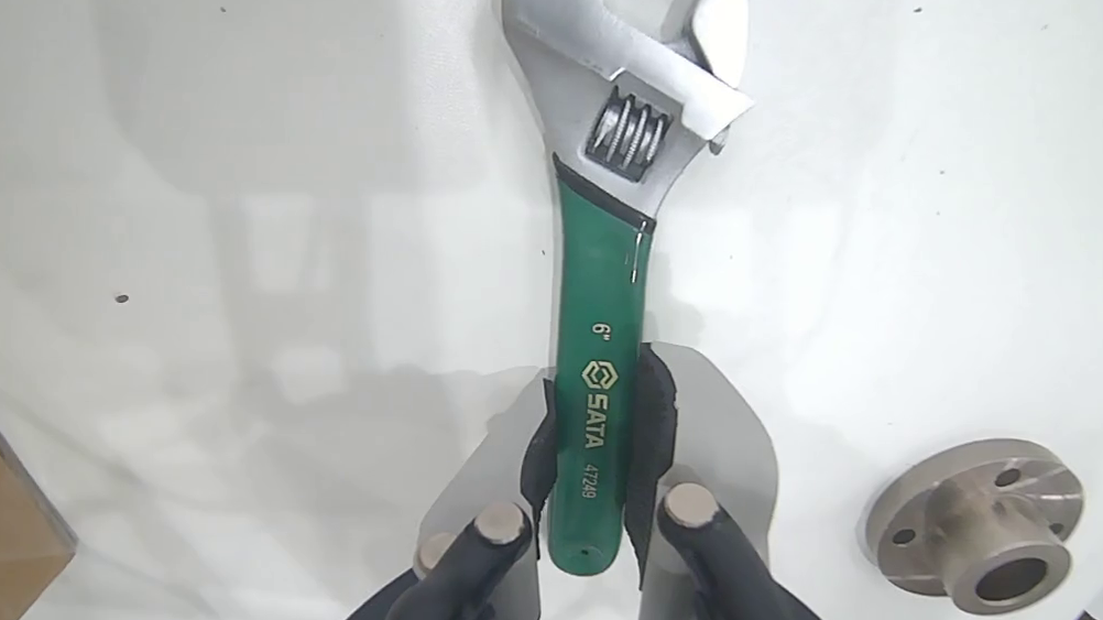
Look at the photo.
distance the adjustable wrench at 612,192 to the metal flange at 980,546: 12.3cm
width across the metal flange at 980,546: 4.5cm
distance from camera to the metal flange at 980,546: 12.5cm
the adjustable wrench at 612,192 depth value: 9.0cm
